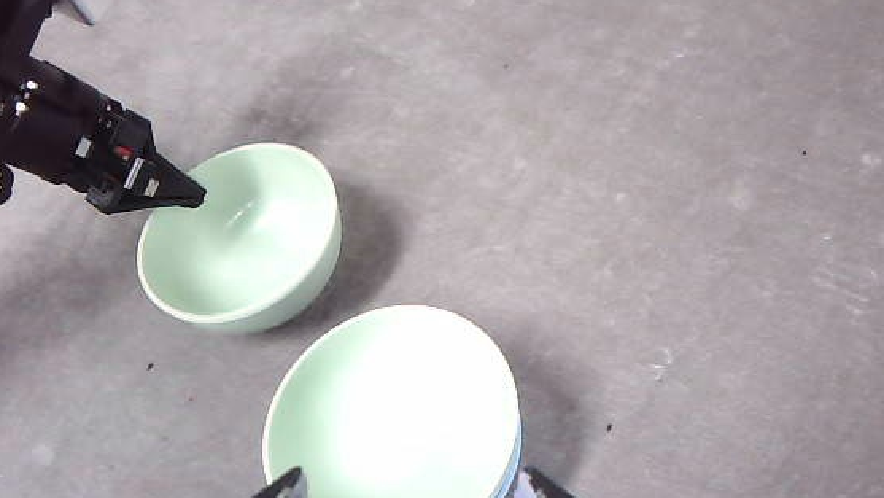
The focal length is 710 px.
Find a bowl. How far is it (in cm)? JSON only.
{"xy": [236, 263], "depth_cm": 50.1}
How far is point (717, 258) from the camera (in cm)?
45.0
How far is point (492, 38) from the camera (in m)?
0.579
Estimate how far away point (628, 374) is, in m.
0.425
